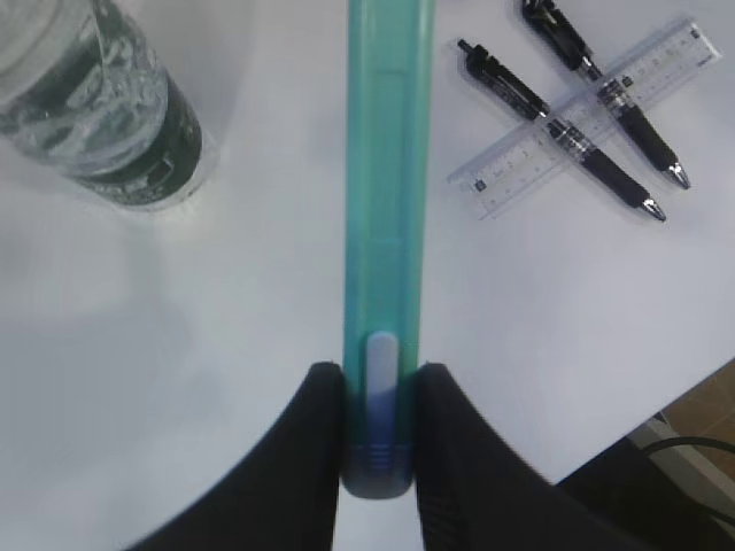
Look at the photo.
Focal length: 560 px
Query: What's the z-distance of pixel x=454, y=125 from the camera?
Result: roughly 31.1 cm
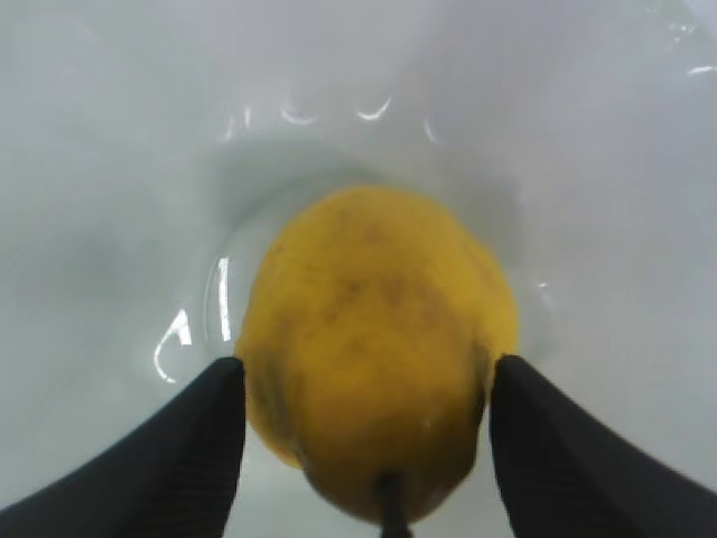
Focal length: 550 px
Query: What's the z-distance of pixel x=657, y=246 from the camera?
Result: roughly 19.0 cm
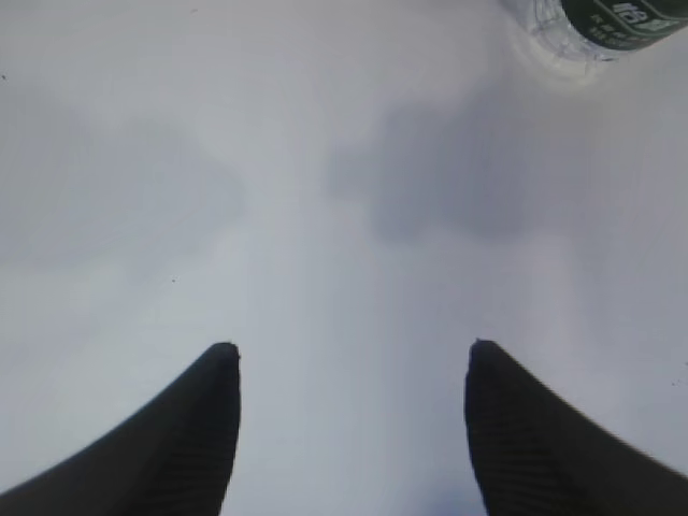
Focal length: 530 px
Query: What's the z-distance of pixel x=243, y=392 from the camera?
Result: roughly 25.3 cm
